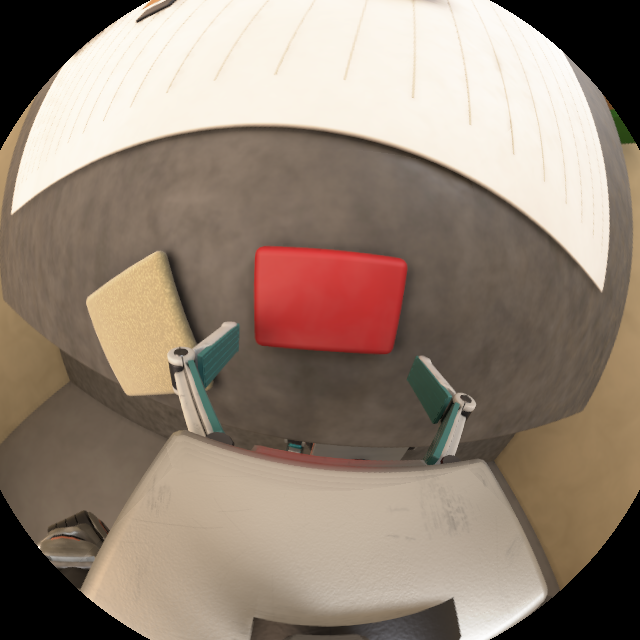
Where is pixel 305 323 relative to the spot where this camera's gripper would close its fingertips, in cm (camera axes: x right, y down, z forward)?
(-1.8, -2.4, 1.3)

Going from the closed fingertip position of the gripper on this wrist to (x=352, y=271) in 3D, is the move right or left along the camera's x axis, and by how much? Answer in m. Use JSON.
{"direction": "right", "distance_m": 0.020}

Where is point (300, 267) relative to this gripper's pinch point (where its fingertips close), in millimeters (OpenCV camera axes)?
(-22, -68, -2)

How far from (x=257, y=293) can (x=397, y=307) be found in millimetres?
119

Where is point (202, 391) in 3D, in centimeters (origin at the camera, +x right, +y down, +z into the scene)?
(-5.2, 3.2, 8.3)

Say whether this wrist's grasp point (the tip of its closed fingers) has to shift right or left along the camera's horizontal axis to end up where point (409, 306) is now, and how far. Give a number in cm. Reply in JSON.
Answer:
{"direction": "right", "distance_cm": 7.9}

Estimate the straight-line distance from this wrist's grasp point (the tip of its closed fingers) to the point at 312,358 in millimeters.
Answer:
48

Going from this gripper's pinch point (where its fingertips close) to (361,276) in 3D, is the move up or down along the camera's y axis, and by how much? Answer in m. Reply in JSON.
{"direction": "up", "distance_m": 0.062}

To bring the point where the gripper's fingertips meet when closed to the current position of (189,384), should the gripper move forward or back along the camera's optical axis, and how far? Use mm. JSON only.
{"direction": "back", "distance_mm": 84}

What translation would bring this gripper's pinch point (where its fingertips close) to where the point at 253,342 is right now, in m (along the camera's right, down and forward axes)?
(-0.072, -0.005, 0.039)

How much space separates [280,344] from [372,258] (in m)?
0.107

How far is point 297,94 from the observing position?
122 millimetres

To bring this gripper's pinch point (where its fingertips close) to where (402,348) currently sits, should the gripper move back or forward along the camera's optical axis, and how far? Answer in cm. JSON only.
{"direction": "forward", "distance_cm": 4.1}

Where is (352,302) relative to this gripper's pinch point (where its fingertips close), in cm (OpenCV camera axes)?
(2.0, -4.1, 0.7)

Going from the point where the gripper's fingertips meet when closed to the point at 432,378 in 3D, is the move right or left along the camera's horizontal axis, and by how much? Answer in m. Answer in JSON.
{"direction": "right", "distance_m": 0.073}

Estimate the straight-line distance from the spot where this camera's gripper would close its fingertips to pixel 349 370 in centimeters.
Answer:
6.0

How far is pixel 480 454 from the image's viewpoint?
147.3 centimetres

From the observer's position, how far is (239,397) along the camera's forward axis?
23.3 centimetres

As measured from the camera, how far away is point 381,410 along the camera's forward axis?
238mm

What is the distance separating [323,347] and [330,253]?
3.17 inches
